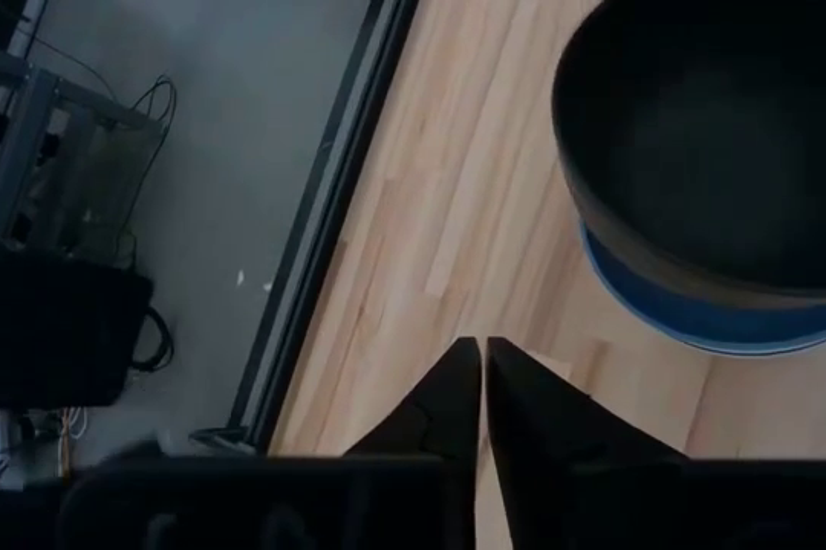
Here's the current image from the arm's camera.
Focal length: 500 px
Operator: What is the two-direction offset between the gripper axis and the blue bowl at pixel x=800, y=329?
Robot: right: 146 mm; down: 38 mm
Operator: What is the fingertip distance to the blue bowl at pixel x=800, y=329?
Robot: 181 mm
